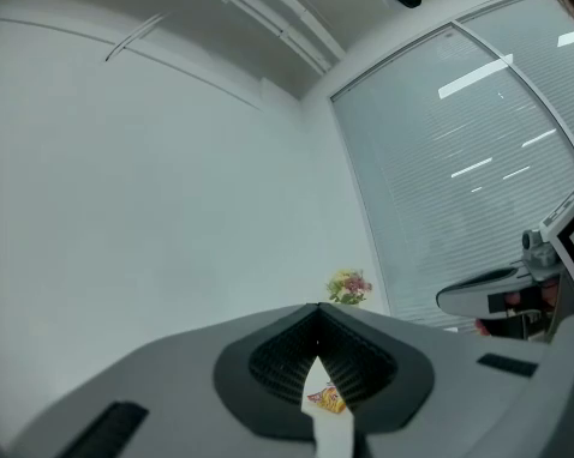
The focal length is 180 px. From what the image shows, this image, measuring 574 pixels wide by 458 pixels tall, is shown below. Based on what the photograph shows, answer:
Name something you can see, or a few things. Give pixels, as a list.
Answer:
- orange packet (328, 399)

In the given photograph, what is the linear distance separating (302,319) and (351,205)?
3.105 feet

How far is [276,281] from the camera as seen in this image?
774 millimetres

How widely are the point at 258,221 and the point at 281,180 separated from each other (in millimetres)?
302

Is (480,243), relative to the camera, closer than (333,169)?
Yes

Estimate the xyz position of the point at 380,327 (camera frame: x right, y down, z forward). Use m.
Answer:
(0.042, 0.047, 0.072)

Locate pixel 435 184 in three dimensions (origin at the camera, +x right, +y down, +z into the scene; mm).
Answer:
(672, -204, 646)

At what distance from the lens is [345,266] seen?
3.095 feet

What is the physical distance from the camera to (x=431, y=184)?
65.9 centimetres

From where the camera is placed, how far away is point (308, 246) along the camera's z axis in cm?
95.9

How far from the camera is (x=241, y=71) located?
40.89 inches

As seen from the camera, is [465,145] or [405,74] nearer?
[465,145]

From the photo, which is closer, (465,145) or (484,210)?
(484,210)

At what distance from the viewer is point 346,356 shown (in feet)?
0.250

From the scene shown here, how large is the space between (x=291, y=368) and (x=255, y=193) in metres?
0.799

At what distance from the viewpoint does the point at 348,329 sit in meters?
0.076

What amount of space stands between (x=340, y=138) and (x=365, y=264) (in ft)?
2.627

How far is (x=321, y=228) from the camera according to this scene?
1.079m
